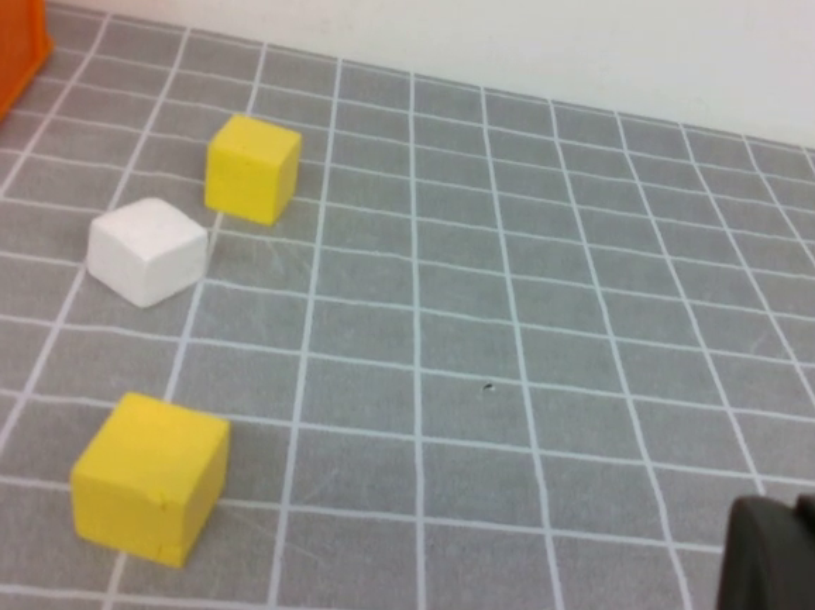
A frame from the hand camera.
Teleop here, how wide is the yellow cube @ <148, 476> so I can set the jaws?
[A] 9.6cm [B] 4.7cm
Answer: B
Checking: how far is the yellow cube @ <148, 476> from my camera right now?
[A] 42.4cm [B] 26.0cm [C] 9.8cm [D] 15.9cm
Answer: B
